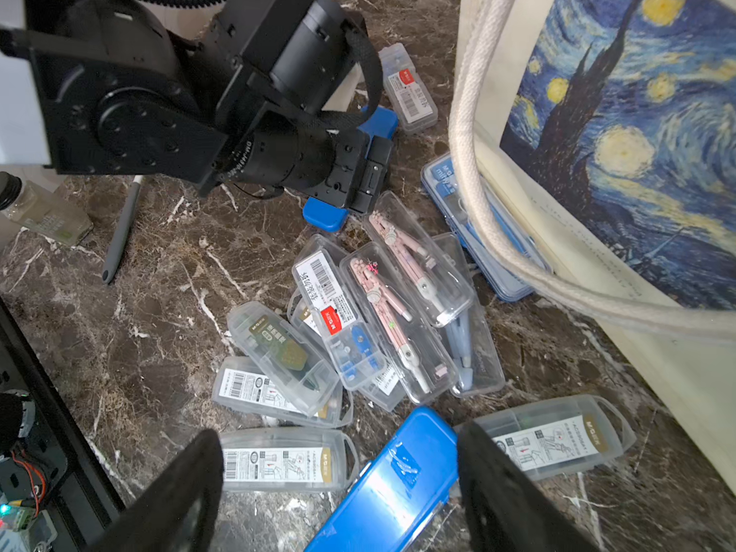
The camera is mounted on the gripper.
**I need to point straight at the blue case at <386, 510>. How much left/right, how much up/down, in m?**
0.036 to the right; 0.183 down

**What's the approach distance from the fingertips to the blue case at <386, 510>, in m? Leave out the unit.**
0.080

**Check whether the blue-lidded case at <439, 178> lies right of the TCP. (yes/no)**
Yes

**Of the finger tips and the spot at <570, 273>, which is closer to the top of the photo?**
The spot at <570, 273>

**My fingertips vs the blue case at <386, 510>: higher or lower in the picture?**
Higher

